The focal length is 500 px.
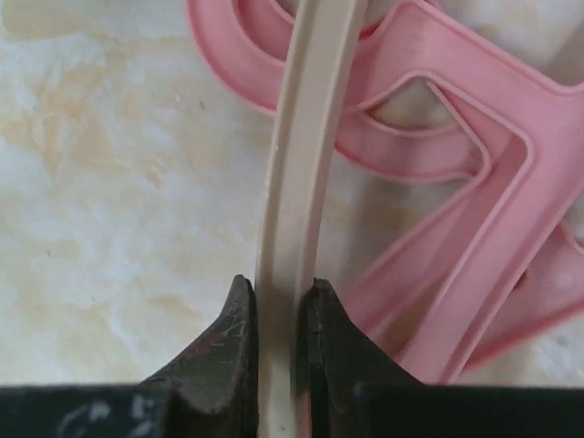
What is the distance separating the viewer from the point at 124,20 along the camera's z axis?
0.174 metres

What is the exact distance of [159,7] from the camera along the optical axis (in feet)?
0.556

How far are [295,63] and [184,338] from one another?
4.38 inches

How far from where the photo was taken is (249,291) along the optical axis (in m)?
0.128

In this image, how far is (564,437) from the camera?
3.2cm

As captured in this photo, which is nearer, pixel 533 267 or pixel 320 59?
pixel 320 59

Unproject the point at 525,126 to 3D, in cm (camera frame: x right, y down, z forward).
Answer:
(6.6, -2.6, 13.8)

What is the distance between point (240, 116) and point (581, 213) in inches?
4.31

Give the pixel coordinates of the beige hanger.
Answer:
[316, 112]

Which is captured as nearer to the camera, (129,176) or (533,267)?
(533,267)

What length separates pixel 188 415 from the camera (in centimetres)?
3.4

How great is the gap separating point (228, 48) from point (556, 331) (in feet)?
0.436

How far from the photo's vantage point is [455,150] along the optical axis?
0.148 m

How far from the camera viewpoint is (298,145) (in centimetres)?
12.1

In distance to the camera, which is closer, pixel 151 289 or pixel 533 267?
pixel 533 267

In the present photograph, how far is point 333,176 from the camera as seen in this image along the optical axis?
0.161 metres

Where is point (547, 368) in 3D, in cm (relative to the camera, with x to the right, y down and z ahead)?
(7.9, 4.6, 15.0)
